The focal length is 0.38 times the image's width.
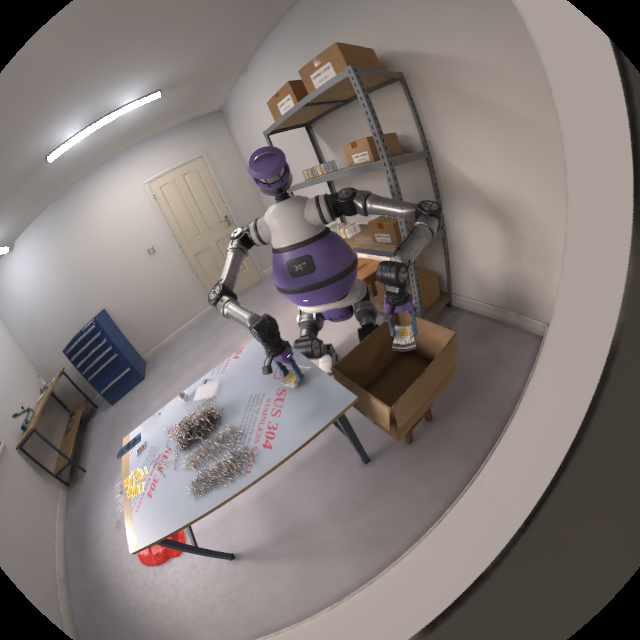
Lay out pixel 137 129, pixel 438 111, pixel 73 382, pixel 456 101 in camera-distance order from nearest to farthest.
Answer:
pixel 456 101
pixel 438 111
pixel 137 129
pixel 73 382

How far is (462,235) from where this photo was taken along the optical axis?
125.0cm

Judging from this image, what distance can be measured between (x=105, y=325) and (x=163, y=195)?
68.15 inches

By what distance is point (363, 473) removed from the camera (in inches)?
37.76

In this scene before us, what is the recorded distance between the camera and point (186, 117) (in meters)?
1.981

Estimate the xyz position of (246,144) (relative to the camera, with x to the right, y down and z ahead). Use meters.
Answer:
(-0.931, -2.222, 2.431)

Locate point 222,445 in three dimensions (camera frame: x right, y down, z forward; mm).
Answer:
(-317, 409, 677)

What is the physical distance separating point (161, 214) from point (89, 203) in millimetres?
1045

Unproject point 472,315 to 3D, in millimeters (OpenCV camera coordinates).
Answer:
(1064, -31, 1472)

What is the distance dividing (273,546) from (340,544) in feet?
1.040

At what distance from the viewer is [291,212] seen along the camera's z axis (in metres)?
0.892

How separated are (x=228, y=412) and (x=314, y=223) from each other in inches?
31.59

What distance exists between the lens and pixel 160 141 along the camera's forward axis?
201.2 cm

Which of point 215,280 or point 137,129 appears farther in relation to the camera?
point 215,280

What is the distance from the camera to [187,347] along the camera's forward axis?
2.633 m

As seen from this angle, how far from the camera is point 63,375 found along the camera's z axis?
199.4 centimetres

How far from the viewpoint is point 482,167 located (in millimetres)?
879

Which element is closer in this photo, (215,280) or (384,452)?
(384,452)

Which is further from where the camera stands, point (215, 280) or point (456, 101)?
point (215, 280)

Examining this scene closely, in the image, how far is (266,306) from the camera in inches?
106.10

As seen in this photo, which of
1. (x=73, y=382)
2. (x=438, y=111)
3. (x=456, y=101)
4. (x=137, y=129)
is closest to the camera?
(x=456, y=101)

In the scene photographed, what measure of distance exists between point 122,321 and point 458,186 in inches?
146.24

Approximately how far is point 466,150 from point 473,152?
0.133 feet
